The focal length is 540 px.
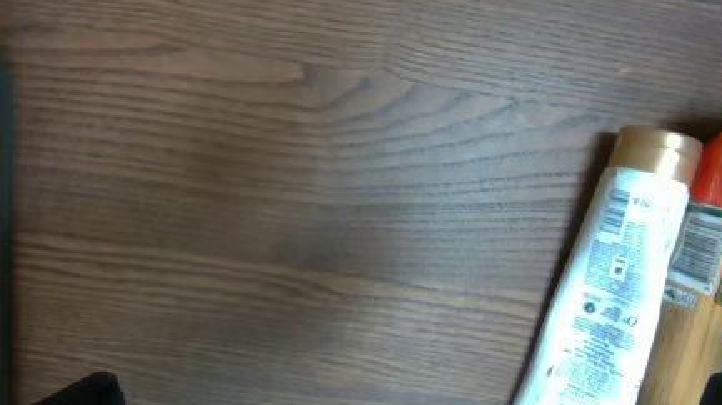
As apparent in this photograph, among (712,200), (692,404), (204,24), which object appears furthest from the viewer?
(204,24)

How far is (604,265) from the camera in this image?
305mm

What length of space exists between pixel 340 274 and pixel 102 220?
0.146 metres

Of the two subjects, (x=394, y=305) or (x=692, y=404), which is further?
(x=394, y=305)

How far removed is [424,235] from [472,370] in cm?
9.3

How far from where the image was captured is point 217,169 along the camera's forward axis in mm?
334

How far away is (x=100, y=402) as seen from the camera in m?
0.091

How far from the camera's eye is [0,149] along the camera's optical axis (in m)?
0.323

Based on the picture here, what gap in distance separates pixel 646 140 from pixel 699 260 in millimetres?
75

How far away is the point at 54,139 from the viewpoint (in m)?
0.333

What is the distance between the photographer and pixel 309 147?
1.094 ft

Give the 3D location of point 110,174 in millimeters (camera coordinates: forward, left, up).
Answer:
(334, 148, 17)

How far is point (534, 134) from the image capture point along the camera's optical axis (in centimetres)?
33.3

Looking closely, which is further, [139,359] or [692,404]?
[139,359]

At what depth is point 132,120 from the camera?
333mm

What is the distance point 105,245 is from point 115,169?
47mm

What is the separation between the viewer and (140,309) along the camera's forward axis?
0.338 m

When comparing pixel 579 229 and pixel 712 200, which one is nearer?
pixel 712 200

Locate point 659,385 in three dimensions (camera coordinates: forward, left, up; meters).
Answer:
(0.296, -0.172, -0.106)

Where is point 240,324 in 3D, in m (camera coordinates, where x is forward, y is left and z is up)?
(0.338, 0.073, -0.075)

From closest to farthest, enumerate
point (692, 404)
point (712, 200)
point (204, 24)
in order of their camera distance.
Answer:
point (692, 404) → point (712, 200) → point (204, 24)

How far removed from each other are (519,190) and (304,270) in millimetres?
143

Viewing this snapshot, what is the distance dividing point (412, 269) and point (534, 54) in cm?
15.4
